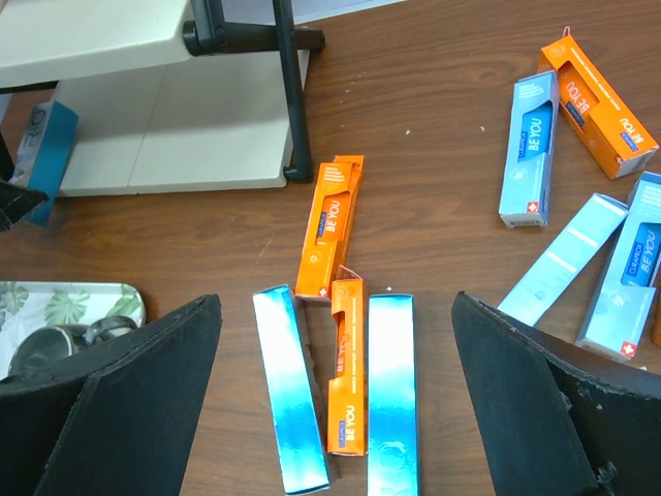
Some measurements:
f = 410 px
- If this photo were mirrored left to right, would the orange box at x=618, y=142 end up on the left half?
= yes
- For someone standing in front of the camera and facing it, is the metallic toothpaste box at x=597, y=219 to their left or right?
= left
